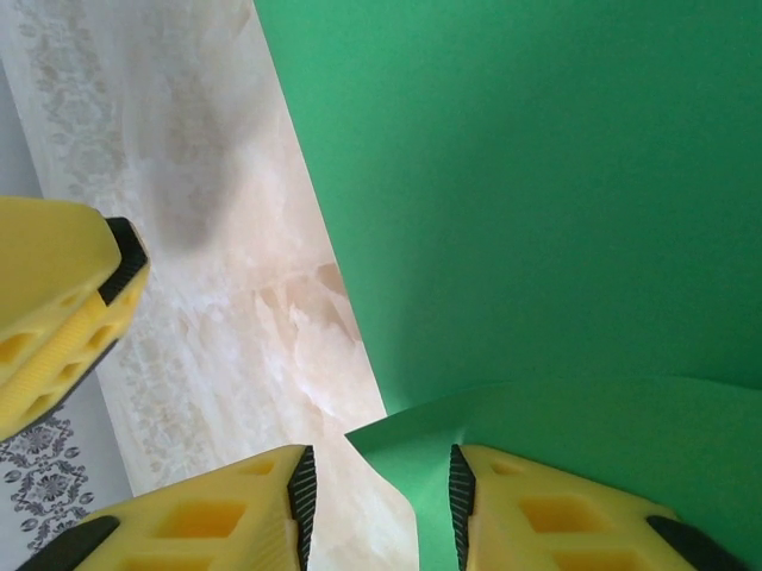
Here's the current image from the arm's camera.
[request] Where does the green paper at (675,443) lie vertically with respect to the gripper's line of approach, according to the wrist camera, in inches?
[reply] 1.0 inches up in the wrist view.
[request] Camera view: the green paper at (675,443) left or right of the gripper?
[reply] From what I can see, right.
